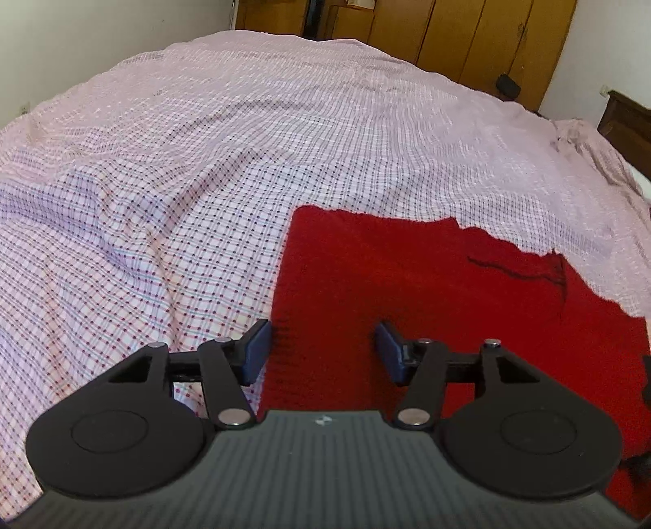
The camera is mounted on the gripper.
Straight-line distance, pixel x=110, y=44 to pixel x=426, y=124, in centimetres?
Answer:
185.9
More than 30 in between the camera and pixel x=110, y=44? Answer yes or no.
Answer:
Yes
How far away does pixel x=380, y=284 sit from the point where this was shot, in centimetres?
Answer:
17.8
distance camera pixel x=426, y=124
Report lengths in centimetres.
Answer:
47.3
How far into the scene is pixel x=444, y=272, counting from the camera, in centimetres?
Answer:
22.1
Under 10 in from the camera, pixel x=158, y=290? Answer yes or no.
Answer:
Yes
